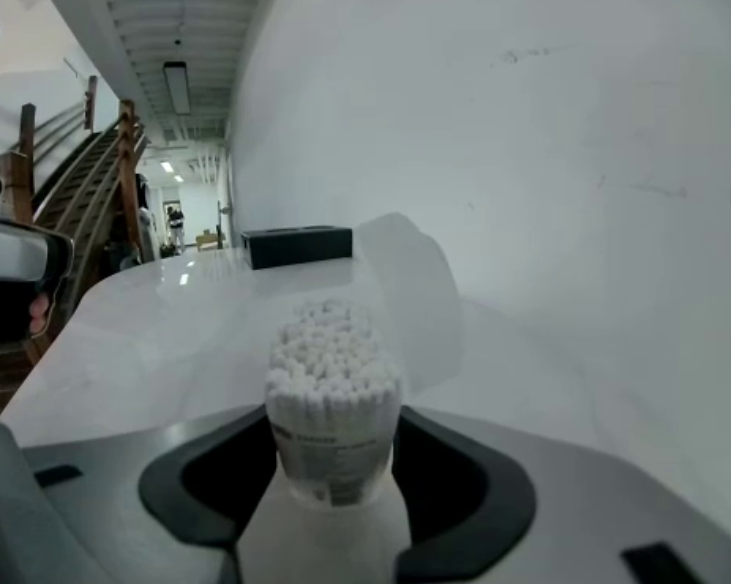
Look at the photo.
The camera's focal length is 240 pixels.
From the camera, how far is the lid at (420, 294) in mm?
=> 346 millimetres
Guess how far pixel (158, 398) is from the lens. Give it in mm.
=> 125 millimetres
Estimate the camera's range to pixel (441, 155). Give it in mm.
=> 321 millimetres
